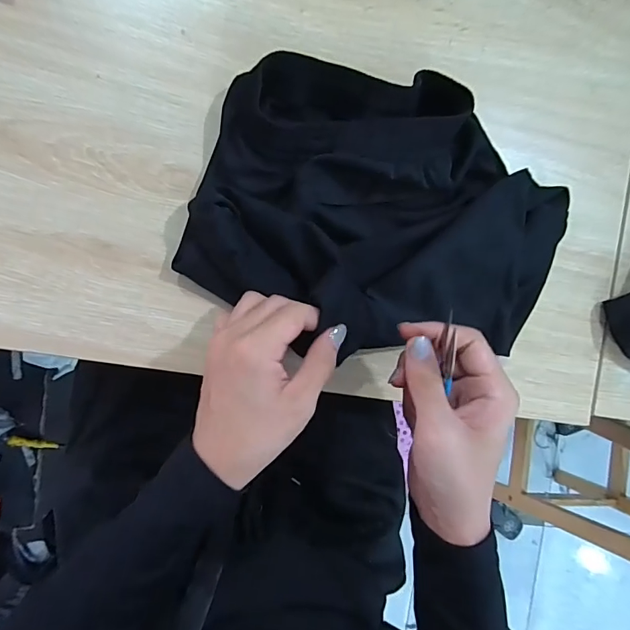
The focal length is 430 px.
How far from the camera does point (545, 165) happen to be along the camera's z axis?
44.0 cm

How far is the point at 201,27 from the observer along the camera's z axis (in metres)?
0.38

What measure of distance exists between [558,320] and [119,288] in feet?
1.42

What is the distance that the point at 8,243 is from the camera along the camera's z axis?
350 mm

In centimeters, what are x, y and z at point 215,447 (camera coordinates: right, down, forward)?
(-6.7, 8.9, 28.7)

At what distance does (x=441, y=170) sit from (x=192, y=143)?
22.1 cm

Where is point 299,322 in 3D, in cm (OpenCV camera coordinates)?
(-1.1, 0.5, 30.6)

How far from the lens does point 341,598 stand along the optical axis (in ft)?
1.35

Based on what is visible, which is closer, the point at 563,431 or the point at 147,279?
the point at 147,279

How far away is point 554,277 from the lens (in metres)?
0.44

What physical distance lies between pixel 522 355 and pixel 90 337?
416 mm

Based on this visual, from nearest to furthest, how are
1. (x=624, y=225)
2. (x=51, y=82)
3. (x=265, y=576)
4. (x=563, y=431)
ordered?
(x=51, y=82)
(x=265, y=576)
(x=624, y=225)
(x=563, y=431)

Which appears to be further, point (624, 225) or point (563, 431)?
point (563, 431)

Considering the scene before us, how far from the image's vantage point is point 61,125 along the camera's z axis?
1.175 ft

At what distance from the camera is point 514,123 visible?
426 millimetres

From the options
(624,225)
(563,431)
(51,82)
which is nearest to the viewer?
(51,82)

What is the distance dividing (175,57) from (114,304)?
22.4 cm

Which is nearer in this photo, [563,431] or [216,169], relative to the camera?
[216,169]

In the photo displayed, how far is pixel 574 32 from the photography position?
1.431 ft

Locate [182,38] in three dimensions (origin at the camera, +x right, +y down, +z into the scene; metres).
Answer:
(-0.116, -0.243, 0.373)

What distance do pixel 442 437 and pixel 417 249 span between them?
0.553 feet

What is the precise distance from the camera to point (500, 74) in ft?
1.38

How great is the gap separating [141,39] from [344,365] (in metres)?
0.34
